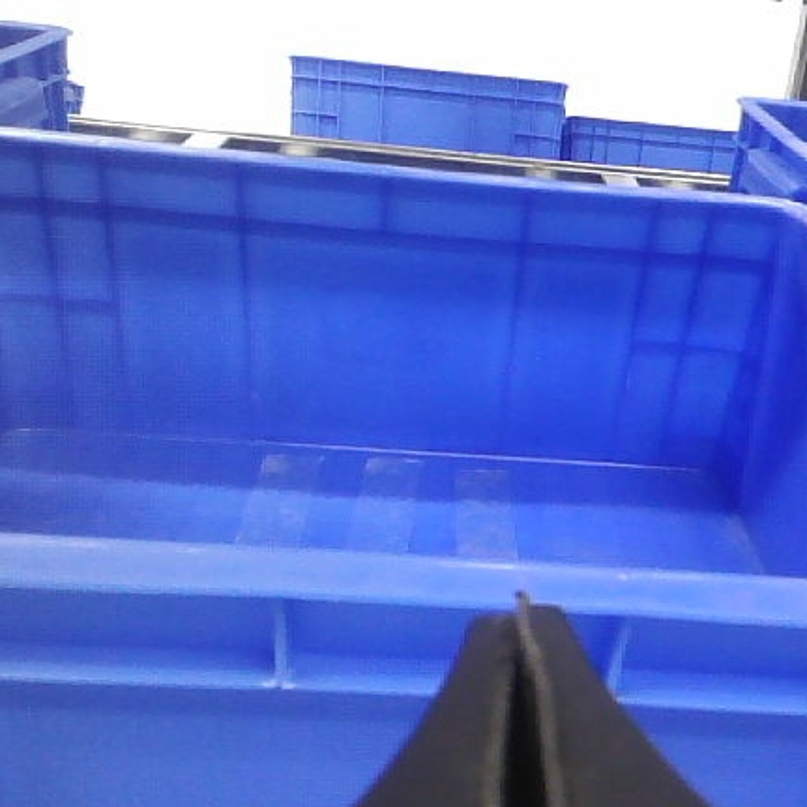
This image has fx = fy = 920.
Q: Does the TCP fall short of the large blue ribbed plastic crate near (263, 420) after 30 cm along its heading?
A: yes
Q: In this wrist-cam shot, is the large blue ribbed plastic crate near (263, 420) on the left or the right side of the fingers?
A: left
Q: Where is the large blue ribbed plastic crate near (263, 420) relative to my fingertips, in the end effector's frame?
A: left by 13.6 cm, then down by 10.3 cm, then forward by 37.8 cm
